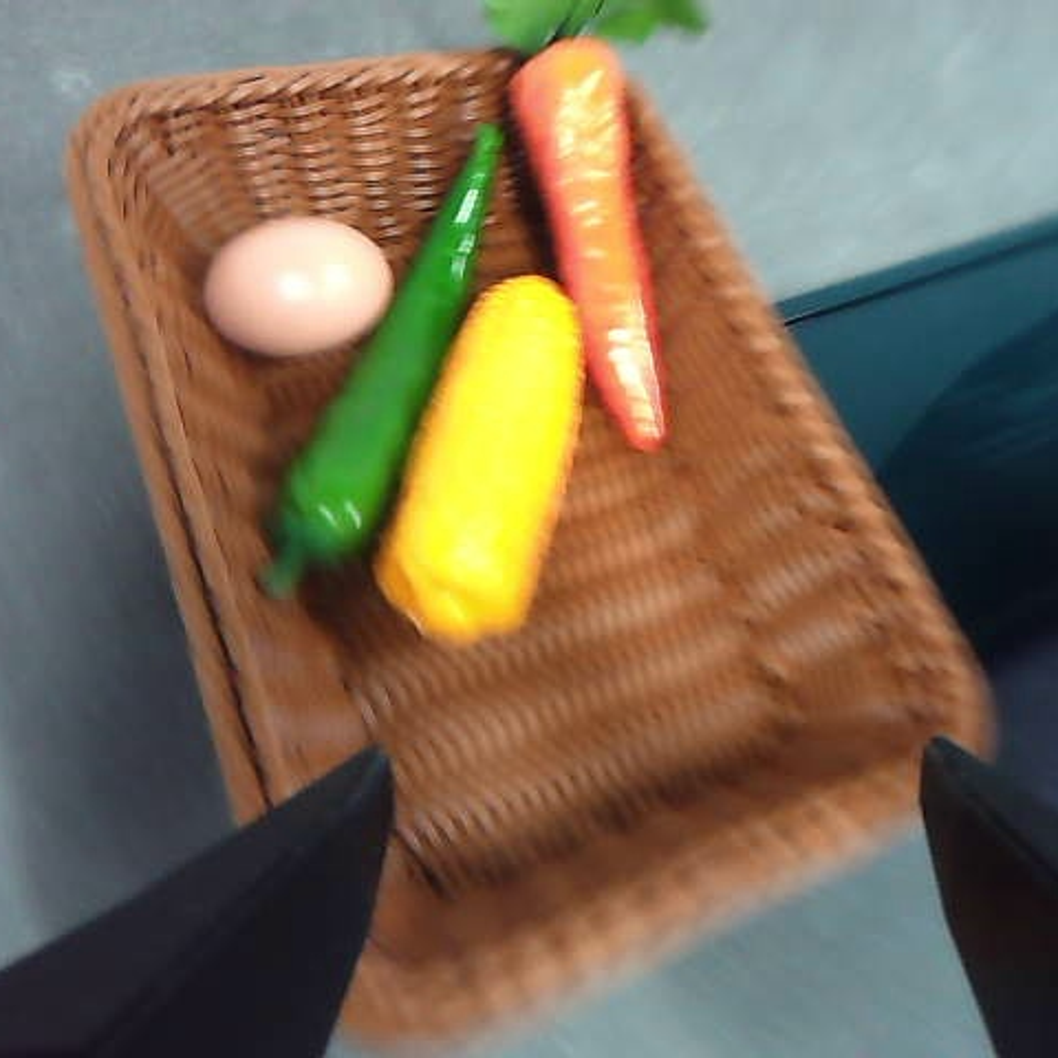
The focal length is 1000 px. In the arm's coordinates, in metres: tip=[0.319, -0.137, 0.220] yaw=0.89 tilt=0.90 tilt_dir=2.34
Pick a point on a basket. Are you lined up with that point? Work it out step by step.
Basket: pixel (666, 664)
Spot straight below the gripper: (578, 940)
Error right in the image ≈ 0.030 m
Error up in the image ≈ 0.094 m
Image right, in the arm's axes = (cos(yaw), sin(yaw)) = (cos(0.89), sin(0.89)) = (0.629, 0.777)
Image up, in the arm's axes = (-sin(yaw), cos(yaw)) = (-0.777, 0.629)
Move = error right × image right + error up × image up = 0.030 × (0.629, 0.777) + 0.094 × (-0.777, 0.629) = (-0.054, 0.082) m
Target = tip + move = (0.319, -0.137) + (-0.054, 0.082) = (0.265, -0.055) m
Length of the move = √((-0.054)² + 0.082²) = 0.098 m
Lined up (within 0.02 m)? 0.098 ≥ 0.02, so no
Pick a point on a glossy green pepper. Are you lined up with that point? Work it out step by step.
Glossy green pepper: pixel (382, 397)
Spot straight below the gripper: (578, 940)
Error right in the image ≈ -0.068 m
Error up in the image ≈ 0.162 m
Image right, in the arm's axes = (cos(yaw), sin(yaw)) = (cos(0.89), sin(0.89)) = (0.629, 0.777)
Image up, in the arm's axes = (-sin(yaw), cos(yaw)) = (-0.777, 0.629)
Move = error right × image right + error up × image up = -0.068 × (0.629, 0.777) + 0.162 × (-0.777, 0.629) = (-0.169, 0.049) m
Target = tip + move = (0.319, -0.137) + (-0.169, 0.049) = (0.150, -0.088) m
Length of the move = √((-0.169)² + 0.049²) = 0.176 m
Lined up (within 0.02 m)? 0.176 ≥ 0.02, so no
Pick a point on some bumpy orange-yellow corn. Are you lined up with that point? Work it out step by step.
Bumpy orange-yellow corn: pixel (486, 483)
Spot straight below the gripper: (578, 940)
Error right in the image ≈ -0.033 m
Error up in the image ≈ 0.125 m
Image right, in the arm's axes = (cos(yaw), sin(yaw)) = (cos(0.89), sin(0.89)) = (0.629, 0.777)
Image up, in the arm's axes = (-sin(yaw), cos(yaw)) = (-0.777, 0.629)
Move = error right × image right + error up × image up = -0.033 × (0.629, 0.777) + 0.125 × (-0.777, 0.629) = (-0.118, 0.053) m
Target = tip + move = (0.319, -0.137) + (-0.118, 0.053) = (0.201, -0.084) m
Length of the move = √((-0.118)² + 0.053²) = 0.129 m
Lined up (within 0.02 m)? 0.129 ≥ 0.02, so no
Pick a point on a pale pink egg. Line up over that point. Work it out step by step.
Pale pink egg: pixel (296, 285)
Spot straight below the gripper: (578, 940)
Error right in the image ≈ -0.099 m
Error up in the image ≈ 0.197 m
Image right, in the arm's axes = (cos(yaw), sin(yaw)) = (cos(0.89), sin(0.89)) = (0.629, 0.777)
Image up, in the arm's axes = (-sin(yaw), cos(yaw)) = (-0.777, 0.629)
Move = error right × image right + error up × image up = -0.099 × (0.629, 0.777) + 0.197 × (-0.777, 0.629) = (-0.215, 0.047) m
Target = tip + move = (0.319, -0.137) + (-0.215, 0.047) = (0.104, -0.090) m
Length of the move = √((-0.215)² + 0.047²) = 0.220 m
Lined up to begin with (within 0.02 m)? 0.220 ≥ 0.02, so no
